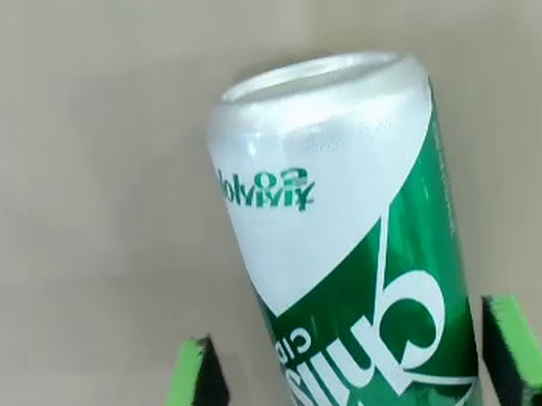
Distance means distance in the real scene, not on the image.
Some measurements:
Please determine how far apart pixel x=55, y=102 and pixel x=263, y=336 are. Roughly is fine. Don't use digits.
ten centimetres
Using depth, how far is pixel x=291, y=52 from pixel x=44, y=369? Roughly is fine. Don't use digits.
fourteen centimetres
How far is pixel x=263, y=336 from me, looking through this camera? Roughly is fine. Don't use digits.
eighteen centimetres
Of pixel x=55, y=102 and pixel x=44, y=369, which sits deeper in the scene?
pixel x=44, y=369
depth of pixel x=72, y=99
Roughly is fine. Don't use digits.
sixteen centimetres
From this vantage point, how far off is pixel x=291, y=52? Roughly is fine. Don't use digits.
fifteen centimetres
Check whether the distance from the camera to pixel x=219, y=96 exceeds 20 centimetres. Write 1 for yes and 0 for no.
0
